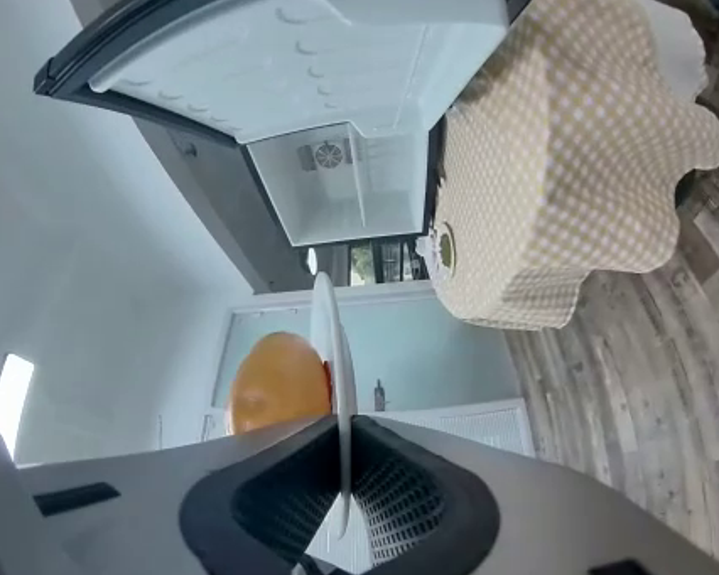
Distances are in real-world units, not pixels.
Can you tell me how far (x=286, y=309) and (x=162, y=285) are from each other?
153.2 centimetres

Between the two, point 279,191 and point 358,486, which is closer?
point 358,486

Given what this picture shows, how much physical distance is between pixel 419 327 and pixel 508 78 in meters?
1.925

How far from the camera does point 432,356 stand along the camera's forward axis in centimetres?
190.4

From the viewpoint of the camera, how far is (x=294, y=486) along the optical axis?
0.071 metres

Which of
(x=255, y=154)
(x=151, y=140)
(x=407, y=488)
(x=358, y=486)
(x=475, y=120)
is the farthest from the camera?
(x=151, y=140)

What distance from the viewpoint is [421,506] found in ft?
0.204

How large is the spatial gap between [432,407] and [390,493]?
1.864 m

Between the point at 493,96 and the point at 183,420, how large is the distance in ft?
8.571

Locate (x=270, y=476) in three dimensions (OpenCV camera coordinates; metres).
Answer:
(-0.025, 0.055, 0.061)

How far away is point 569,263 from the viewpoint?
307mm

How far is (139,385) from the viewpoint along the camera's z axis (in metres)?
1.919

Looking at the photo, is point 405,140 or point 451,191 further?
point 405,140

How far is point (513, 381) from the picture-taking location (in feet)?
5.607

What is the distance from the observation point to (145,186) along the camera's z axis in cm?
137.9

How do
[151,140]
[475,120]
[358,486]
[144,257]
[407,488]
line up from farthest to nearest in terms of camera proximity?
[144,257] → [151,140] → [475,120] → [358,486] → [407,488]

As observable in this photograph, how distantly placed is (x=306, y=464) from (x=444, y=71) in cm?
41.7

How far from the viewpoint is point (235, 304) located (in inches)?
91.94

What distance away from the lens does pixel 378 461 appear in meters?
0.082

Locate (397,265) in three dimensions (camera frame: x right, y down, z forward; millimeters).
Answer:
(485, -281, 3230)

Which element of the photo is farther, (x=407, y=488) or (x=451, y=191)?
(x=451, y=191)

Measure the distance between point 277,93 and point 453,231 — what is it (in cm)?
49.3

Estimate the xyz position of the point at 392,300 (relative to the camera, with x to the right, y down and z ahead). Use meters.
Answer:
(0.289, 0.118, 2.223)
